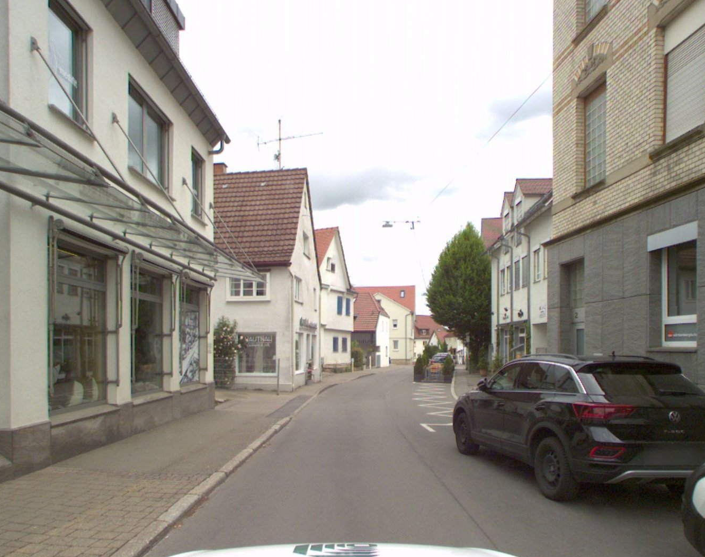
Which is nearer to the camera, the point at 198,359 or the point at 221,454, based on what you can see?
the point at 221,454

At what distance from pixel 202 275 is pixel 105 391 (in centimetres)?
479

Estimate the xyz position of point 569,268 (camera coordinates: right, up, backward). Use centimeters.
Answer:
(494, 18, -1216)

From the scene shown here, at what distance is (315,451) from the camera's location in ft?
25.9

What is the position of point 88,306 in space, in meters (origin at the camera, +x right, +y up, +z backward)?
(-4.38, -0.47, -8.31)

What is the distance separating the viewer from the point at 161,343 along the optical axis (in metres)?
10.6

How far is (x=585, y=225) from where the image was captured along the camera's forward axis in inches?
436

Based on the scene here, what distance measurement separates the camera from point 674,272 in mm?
9194

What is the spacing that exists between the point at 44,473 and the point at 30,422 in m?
0.64

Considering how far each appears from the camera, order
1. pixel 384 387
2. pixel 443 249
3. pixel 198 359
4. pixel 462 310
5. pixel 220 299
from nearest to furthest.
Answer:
pixel 198 359 → pixel 220 299 → pixel 384 387 → pixel 462 310 → pixel 443 249

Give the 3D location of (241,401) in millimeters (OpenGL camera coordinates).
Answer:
(-3666, -3991, -16345)

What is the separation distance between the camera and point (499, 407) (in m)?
6.72

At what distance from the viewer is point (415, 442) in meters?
8.73

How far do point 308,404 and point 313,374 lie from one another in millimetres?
6984

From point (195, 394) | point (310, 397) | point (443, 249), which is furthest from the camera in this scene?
point (443, 249)

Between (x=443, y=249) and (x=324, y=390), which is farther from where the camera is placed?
(x=443, y=249)

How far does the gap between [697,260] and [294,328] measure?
14.5 m

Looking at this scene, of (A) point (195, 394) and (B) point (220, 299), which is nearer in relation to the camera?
(A) point (195, 394)

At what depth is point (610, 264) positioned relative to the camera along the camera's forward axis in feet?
33.4

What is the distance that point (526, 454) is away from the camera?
593 centimetres

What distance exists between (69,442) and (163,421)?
3255 millimetres

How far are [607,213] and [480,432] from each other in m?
5.80

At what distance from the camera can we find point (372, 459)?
23.8 feet
